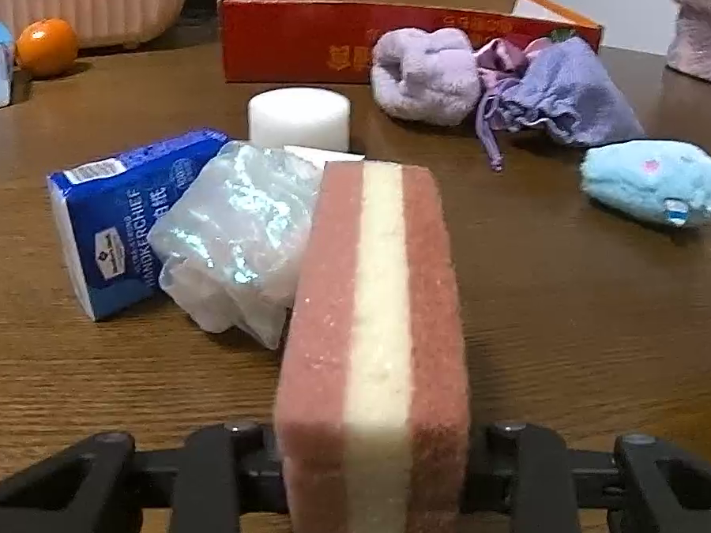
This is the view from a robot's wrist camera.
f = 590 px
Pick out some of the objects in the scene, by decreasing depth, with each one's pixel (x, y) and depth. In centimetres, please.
1. orange fruit: [46, 48]; 45.9 cm
2. purple drawstring bag: [565, 91]; 36.7 cm
3. white cylinder: [304, 117]; 31.7 cm
4. blue tissue pack: [104, 211]; 19.0 cm
5. clear plastic bag: [231, 249]; 17.0 cm

